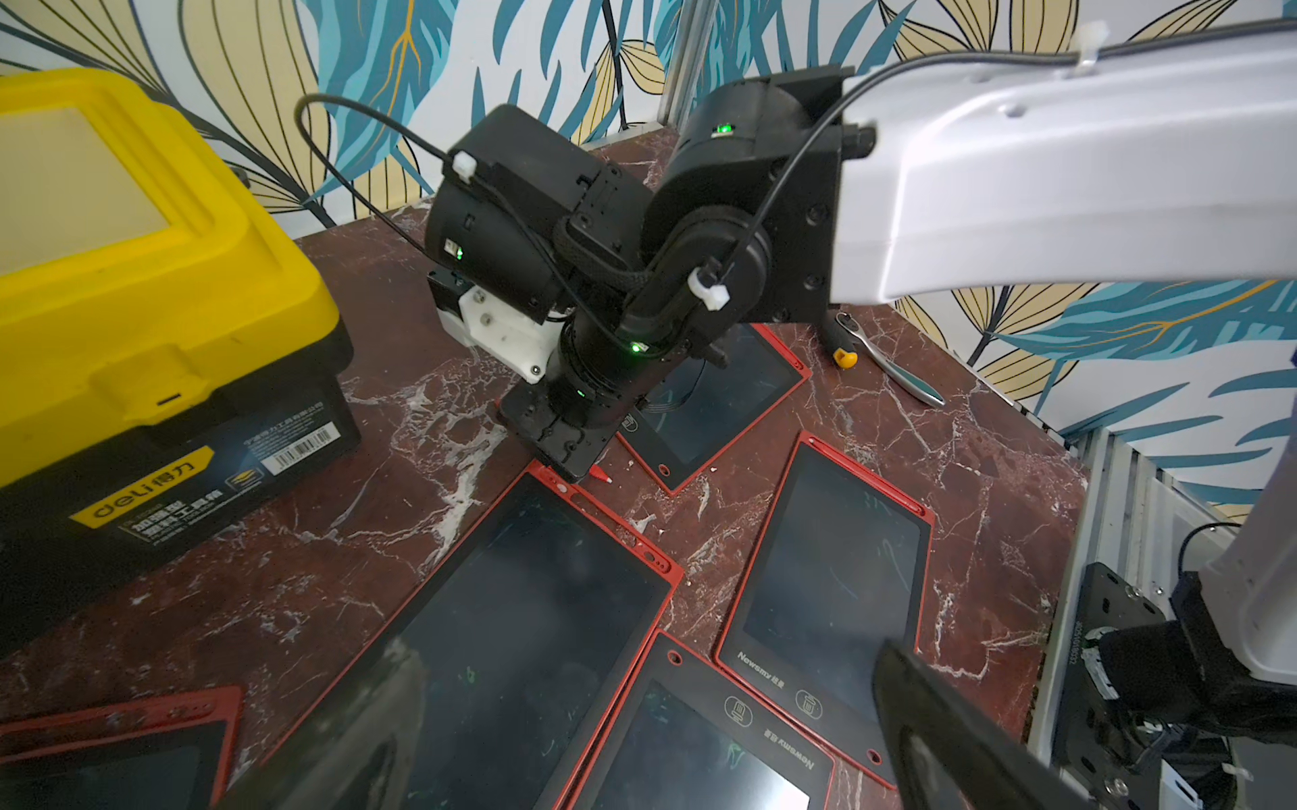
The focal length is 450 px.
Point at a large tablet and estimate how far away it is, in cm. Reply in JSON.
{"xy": [831, 588], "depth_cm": 36.8}
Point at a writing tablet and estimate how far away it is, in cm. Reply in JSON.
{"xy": [704, 406], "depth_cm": 43.3}
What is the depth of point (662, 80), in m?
0.70
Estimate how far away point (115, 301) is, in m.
0.17
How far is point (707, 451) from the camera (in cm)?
40.7
